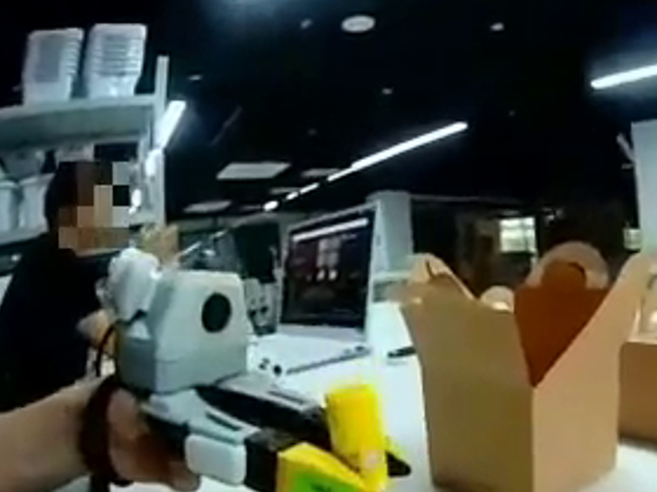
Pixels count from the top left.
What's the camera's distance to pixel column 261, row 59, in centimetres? 379.2 centimetres
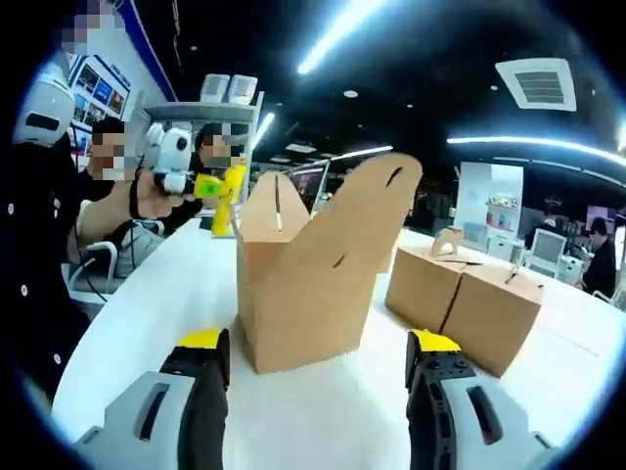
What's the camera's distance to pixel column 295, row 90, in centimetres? 278.4 centimetres
